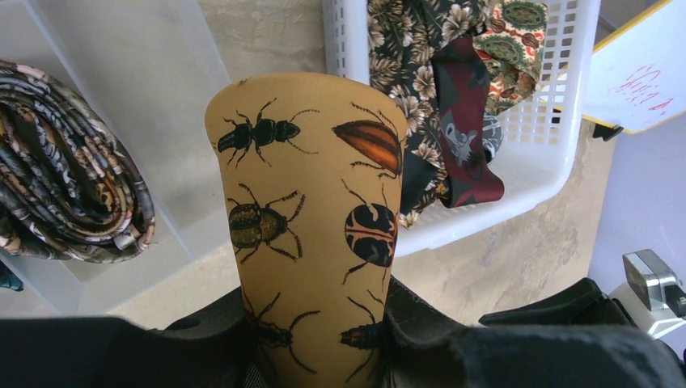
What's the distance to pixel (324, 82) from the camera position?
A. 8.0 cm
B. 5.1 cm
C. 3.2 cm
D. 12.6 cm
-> A
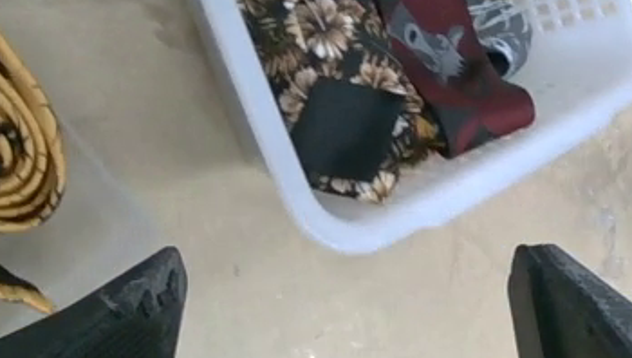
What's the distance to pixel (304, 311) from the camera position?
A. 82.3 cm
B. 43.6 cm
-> B
